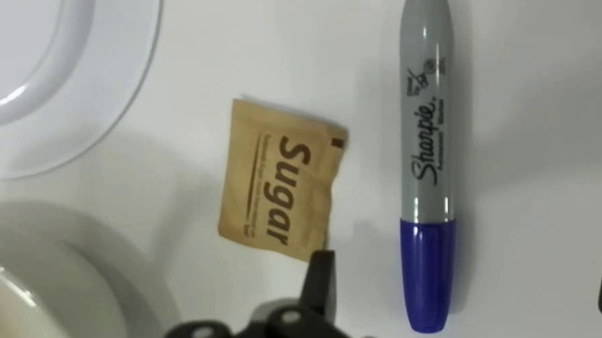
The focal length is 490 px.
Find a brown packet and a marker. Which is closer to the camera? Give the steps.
Brown packet: pixel (285, 152), depth ≈ 19.6 cm
Marker: pixel (426, 19), depth ≈ 16.8 cm
Compare the depths: 16.8 < 19.6
Closer: marker
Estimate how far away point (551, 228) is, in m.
0.199
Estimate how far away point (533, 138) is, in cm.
18.9
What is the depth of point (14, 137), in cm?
21.1
